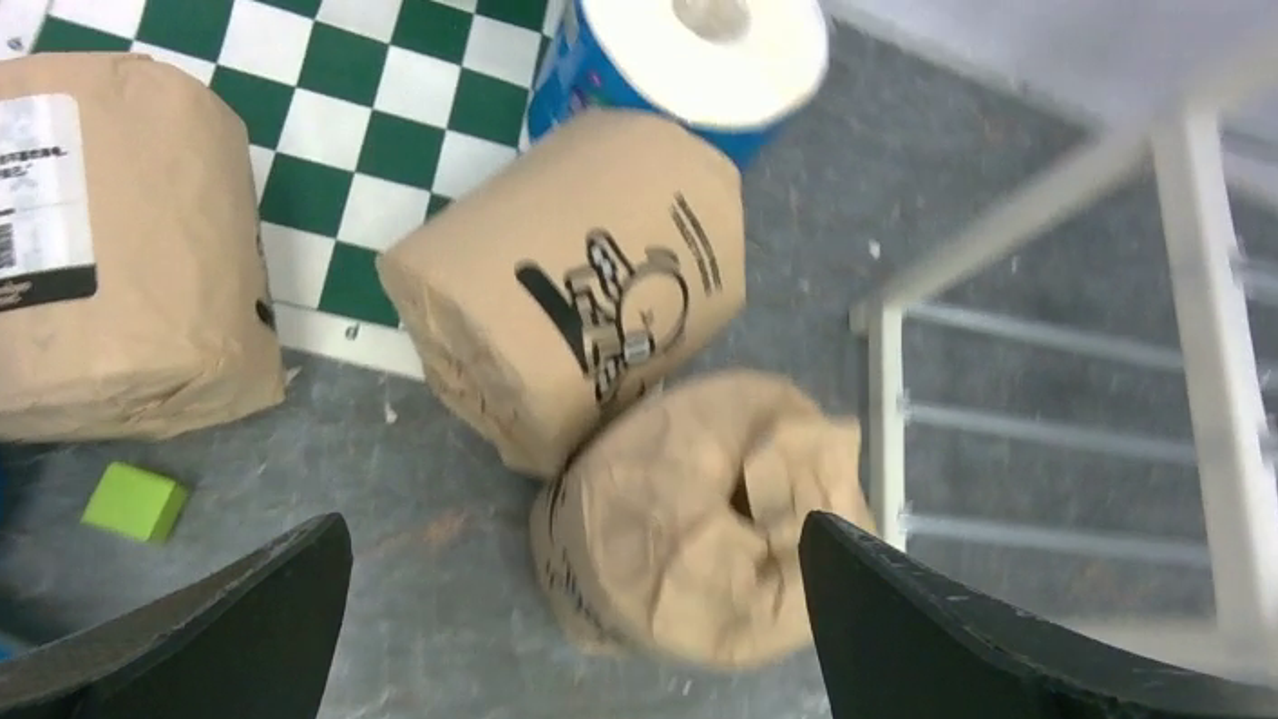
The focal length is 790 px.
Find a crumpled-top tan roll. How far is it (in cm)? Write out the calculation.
Position in the image: (699, 517)
Endpoints: (677, 382), (724, 668)
Size in pixels = √((724 − 677)² + (668 − 382)²) = 290 px
Real size ≈ 9.7 cm
Distance from the camera = focal length × real size ÷ size in pixels = 790 × 9.7 ÷ 290 = 26.4 cm
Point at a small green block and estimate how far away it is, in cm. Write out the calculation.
Position in the image: (134, 502)
Endpoints: (124, 537), (147, 469)
Size in pixels = √((147 − 124)² + (537 − 469)²) = 72 px
Real size ≈ 2.7 cm
Distance from the camera = focal length × real size ÷ size in pixels = 790 × 2.7 ÷ 72 = 29.6 cm
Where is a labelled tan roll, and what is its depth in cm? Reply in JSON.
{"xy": [78, 272], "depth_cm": 24.2}
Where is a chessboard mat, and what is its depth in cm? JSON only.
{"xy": [350, 109], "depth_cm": 38.3}
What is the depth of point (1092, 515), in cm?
44.5
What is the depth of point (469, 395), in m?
0.330
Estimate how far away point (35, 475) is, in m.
0.314
